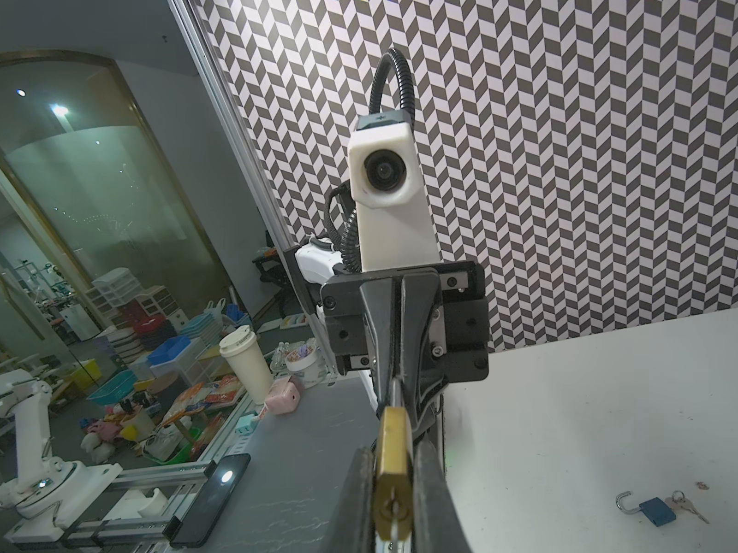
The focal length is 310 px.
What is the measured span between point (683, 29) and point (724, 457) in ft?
2.065

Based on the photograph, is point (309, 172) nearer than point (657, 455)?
No

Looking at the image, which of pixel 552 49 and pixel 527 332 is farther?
pixel 527 332

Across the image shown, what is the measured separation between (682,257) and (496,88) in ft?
1.681

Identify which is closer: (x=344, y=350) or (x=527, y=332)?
(x=344, y=350)

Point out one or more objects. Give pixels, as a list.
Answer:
- key ring (678,498)

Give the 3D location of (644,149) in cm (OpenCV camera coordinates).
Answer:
(52.4, -22.9, 56.3)

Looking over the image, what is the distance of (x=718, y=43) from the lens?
0.495m

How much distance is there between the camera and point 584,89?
1.808ft

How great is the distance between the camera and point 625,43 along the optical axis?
0.518 m

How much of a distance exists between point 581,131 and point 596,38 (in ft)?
0.444

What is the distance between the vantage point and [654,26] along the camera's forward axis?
1.655 feet

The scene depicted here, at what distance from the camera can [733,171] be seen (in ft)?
1.789

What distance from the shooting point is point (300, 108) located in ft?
2.144

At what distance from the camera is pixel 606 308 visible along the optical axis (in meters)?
0.677

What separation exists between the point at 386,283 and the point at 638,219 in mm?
705

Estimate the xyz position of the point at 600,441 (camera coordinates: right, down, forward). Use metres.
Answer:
(0.356, 0.238, 0.438)

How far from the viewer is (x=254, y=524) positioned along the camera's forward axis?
0.517 meters
